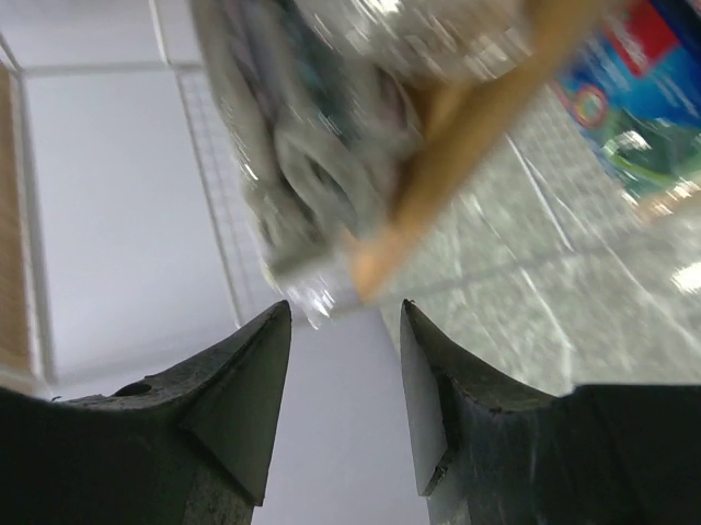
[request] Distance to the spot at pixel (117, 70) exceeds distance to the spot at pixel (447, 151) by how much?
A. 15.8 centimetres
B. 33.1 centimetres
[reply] A
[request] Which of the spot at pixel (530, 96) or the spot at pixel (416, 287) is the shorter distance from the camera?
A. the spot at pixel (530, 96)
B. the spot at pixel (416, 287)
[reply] A
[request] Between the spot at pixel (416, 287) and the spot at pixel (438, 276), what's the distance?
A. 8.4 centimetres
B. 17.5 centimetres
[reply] A
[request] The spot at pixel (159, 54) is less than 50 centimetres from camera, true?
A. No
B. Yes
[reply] B
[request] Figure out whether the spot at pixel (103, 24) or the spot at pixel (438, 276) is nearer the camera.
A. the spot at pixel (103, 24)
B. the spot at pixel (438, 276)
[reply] A
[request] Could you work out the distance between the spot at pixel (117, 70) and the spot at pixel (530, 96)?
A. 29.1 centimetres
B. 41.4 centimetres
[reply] A
